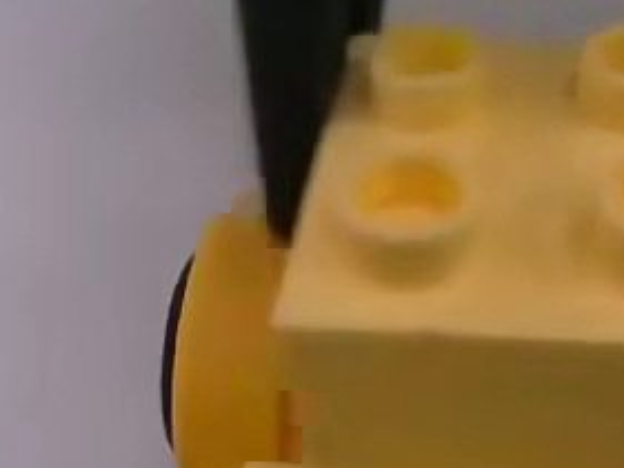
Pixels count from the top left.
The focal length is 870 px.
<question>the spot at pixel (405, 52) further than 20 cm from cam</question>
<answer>no</answer>
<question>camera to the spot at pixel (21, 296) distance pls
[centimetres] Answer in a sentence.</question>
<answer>Measured from the camera, the spot at pixel (21, 296) is 13.4 cm away.</answer>
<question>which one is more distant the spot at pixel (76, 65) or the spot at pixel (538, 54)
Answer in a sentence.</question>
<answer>Between the spot at pixel (538, 54) and the spot at pixel (76, 65), the one that lies farther from the camera is the spot at pixel (76, 65).</answer>
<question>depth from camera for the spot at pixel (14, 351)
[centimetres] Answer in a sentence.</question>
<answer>The camera is separated from the spot at pixel (14, 351) by 12.7 cm.</answer>
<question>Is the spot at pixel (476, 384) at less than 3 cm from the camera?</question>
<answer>no</answer>
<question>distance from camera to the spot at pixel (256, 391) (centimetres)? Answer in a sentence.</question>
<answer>Relative to the camera, the spot at pixel (256, 391) sits at a depth of 8.7 cm.</answer>
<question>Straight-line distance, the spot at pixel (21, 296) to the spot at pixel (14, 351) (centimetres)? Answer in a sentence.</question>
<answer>The distance of the spot at pixel (21, 296) from the spot at pixel (14, 351) is about 1.0 cm.</answer>
